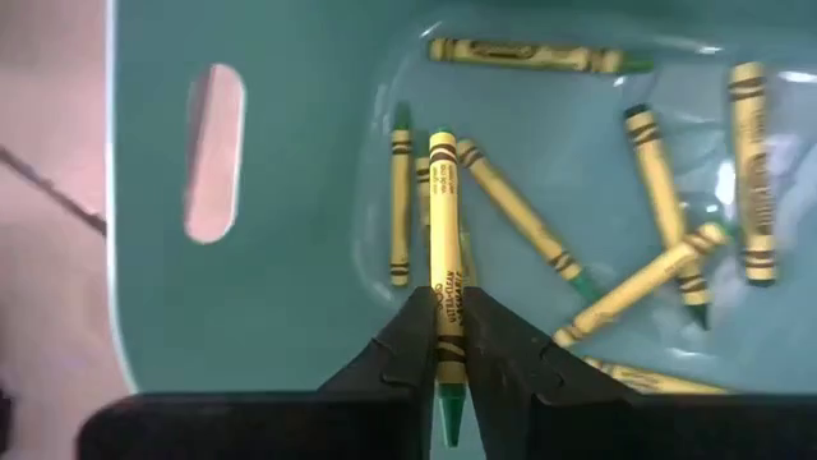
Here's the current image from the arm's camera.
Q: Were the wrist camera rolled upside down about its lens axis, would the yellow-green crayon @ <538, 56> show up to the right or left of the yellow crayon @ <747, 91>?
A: Right
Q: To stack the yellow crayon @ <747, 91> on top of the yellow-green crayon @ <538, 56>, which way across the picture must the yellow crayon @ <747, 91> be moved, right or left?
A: Left
